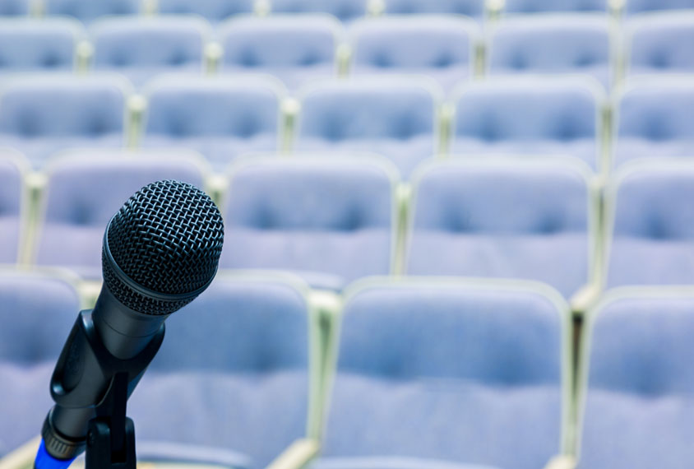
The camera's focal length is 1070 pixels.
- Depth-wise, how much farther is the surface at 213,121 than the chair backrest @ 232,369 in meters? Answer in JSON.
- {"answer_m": 1.44}
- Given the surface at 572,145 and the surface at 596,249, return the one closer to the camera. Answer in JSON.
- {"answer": "surface at 596,249"}
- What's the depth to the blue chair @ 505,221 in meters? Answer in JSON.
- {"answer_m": 2.82}
